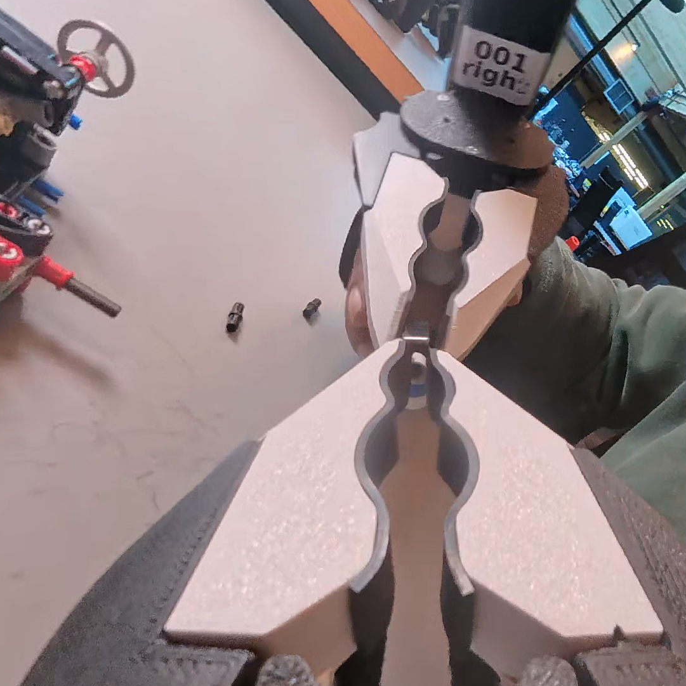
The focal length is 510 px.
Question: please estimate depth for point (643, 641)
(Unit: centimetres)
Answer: 5.5

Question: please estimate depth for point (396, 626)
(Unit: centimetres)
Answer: 18.3

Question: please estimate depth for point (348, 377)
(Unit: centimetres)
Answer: 11.7

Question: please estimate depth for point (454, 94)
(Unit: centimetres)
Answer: 25.5

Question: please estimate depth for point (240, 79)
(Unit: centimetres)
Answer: 42.3

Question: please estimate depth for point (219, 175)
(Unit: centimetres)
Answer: 30.9

